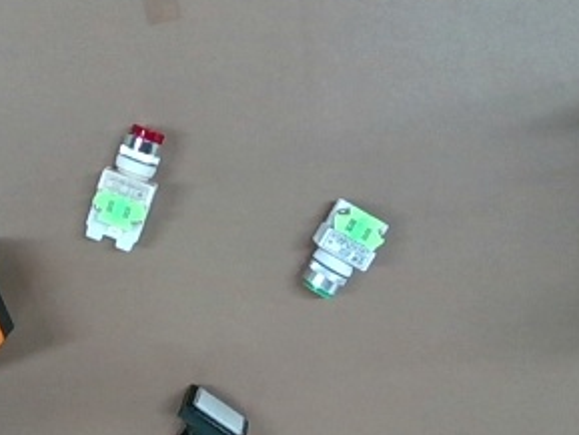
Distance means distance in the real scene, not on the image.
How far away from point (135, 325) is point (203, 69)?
186 mm

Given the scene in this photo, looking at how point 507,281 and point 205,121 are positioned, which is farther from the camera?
point 507,281

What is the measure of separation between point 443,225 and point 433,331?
76 millimetres

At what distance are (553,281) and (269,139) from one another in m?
0.223

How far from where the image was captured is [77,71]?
51.7cm

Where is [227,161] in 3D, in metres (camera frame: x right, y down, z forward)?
(-0.044, -0.039, 0.536)

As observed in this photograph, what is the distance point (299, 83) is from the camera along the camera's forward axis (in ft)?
1.754

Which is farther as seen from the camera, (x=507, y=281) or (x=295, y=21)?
(x=507, y=281)

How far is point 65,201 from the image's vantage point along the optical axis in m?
0.528

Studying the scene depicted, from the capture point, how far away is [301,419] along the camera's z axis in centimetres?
56.7

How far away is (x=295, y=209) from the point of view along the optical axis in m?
0.546

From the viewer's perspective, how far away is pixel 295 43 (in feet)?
1.742

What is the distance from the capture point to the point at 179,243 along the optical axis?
0.540 meters

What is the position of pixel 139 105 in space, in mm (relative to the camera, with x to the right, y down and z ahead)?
(-103, -77, 525)

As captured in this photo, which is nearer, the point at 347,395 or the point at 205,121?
the point at 205,121

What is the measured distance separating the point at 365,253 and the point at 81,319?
20.4 centimetres

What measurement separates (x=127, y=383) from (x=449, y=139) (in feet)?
0.930

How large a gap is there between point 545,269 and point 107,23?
34.7 cm

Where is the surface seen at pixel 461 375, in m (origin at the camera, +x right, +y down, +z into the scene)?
(0.121, 0.113, 0.574)

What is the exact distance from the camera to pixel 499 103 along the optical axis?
551 mm

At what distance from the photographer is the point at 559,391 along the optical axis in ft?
1.914
